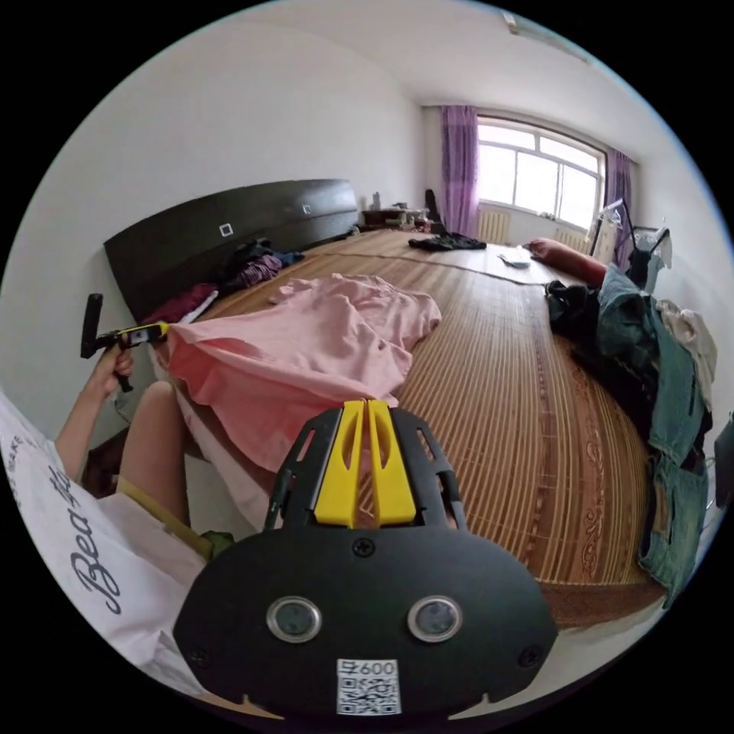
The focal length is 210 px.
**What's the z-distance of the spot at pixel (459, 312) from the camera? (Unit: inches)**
34.8 inches

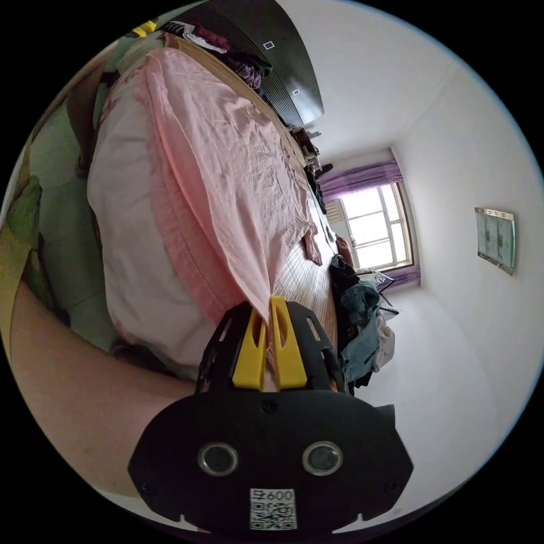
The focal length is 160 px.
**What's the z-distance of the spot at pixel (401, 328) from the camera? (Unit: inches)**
156.7 inches

